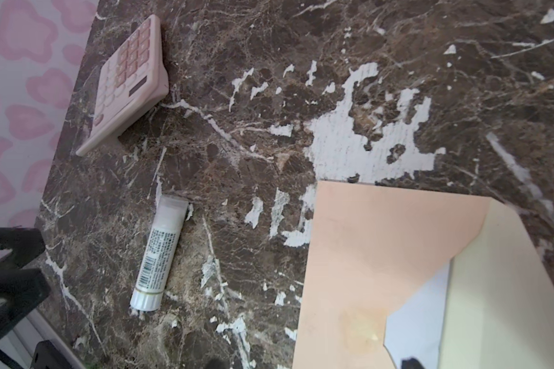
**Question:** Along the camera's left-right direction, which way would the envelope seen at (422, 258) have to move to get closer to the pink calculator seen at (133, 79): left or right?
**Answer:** Left.

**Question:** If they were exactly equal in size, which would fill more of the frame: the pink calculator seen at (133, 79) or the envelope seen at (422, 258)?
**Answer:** The envelope.

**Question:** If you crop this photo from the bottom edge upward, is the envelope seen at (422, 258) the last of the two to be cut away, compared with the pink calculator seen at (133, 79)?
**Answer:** No.

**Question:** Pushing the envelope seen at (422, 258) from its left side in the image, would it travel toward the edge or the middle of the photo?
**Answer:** The edge.

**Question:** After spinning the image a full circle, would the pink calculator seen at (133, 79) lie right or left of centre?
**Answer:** Left.

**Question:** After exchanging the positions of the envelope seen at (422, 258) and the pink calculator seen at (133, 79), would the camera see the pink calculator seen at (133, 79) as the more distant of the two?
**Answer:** No.

